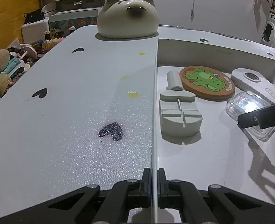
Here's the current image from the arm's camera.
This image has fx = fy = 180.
1. Distance of the cat-shaped ceramic pot at pixel (x=128, y=16) relative to the case at pixel (x=246, y=103)?
14.0 in
2. Not the pixel distance, the real one: how far is the point at (x=115, y=67) from the point at (x=264, y=69)?
12.3 in
3. Who's farther from the camera here, the cat-shaped ceramic pot at pixel (x=128, y=16) or the point at (x=115, y=67)?
The cat-shaped ceramic pot at pixel (x=128, y=16)
4. camera to the case at pixel (x=246, y=103) distance pls
9.2 in
5. Which sits further from the lens, the point at (x=174, y=29) or the point at (x=92, y=149)?
The point at (x=174, y=29)
6. camera to the point at (x=264, y=69) longer than camera to the point at (x=215, y=161)? Reply YES or NO.
YES
